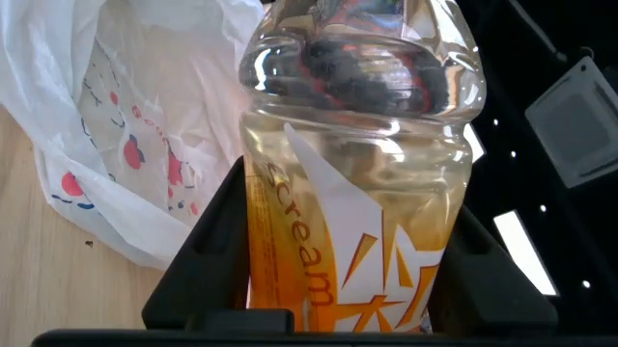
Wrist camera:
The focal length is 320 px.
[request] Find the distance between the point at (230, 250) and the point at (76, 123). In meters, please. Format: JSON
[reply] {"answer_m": 0.171}
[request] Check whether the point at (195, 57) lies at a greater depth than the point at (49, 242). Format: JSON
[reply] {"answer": true}
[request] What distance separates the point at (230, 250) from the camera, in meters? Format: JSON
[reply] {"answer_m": 0.079}
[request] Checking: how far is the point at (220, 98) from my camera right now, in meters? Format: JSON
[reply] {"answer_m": 0.422}
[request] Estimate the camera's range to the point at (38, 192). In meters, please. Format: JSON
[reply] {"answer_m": 0.177}
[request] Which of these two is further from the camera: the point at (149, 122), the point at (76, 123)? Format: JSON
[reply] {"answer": "point at (149, 122)"}
